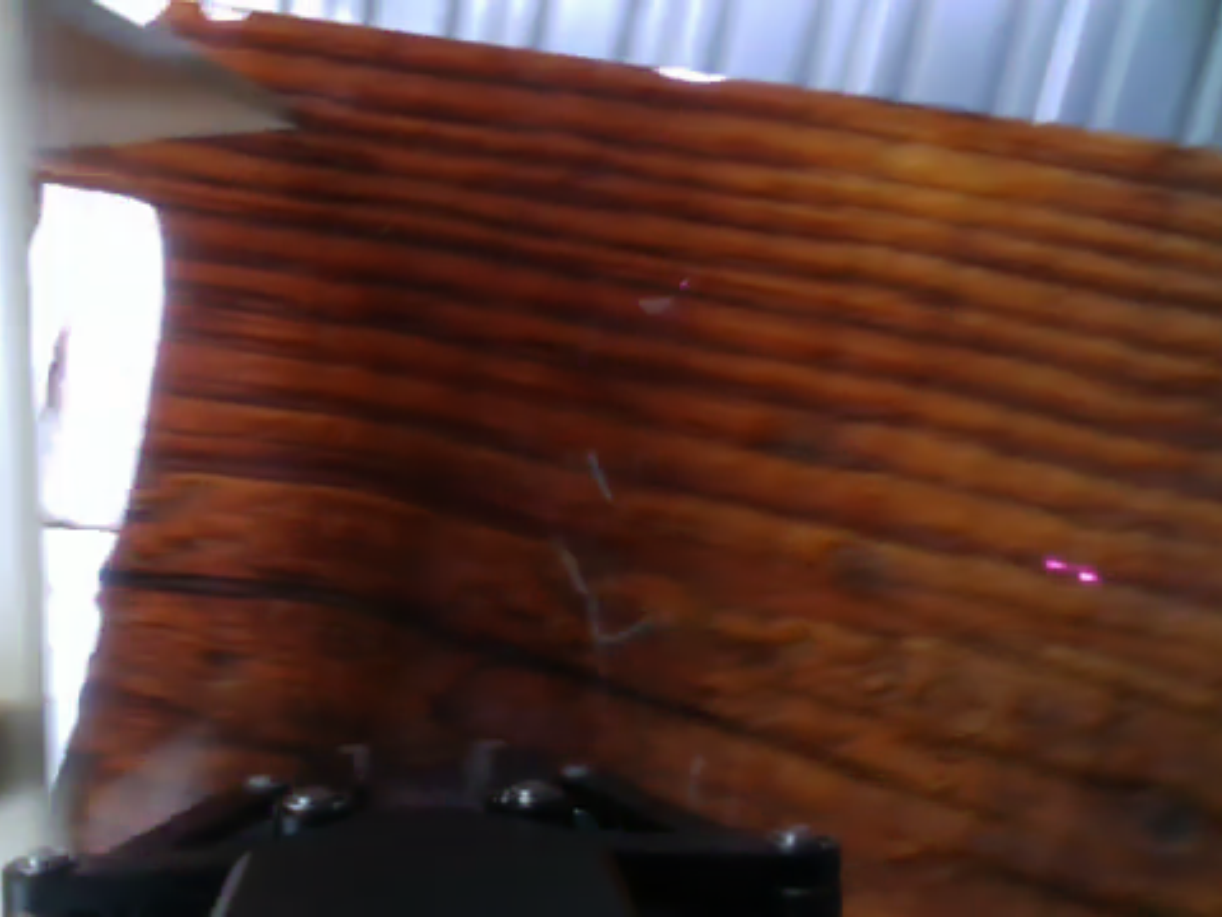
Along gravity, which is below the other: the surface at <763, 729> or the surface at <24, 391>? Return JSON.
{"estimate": "surface at <763, 729>"}
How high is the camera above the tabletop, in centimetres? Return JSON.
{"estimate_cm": 54.2}
